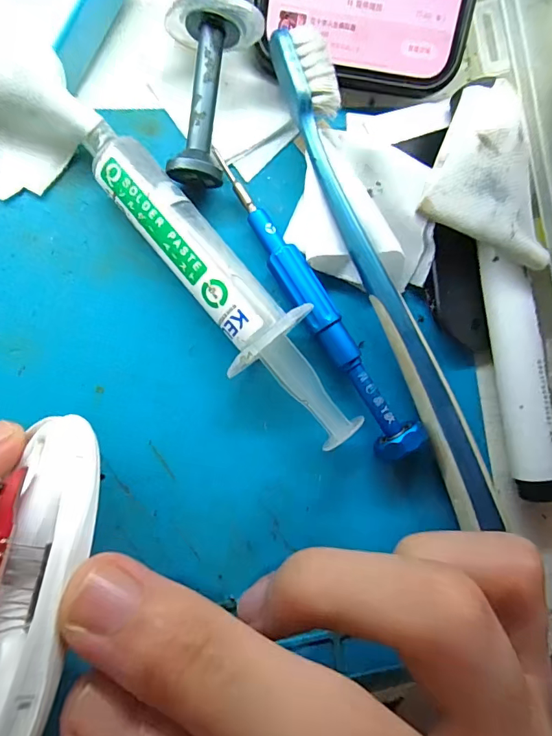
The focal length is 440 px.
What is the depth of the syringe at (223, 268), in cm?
13.4
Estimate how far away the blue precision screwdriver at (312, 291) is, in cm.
13.9
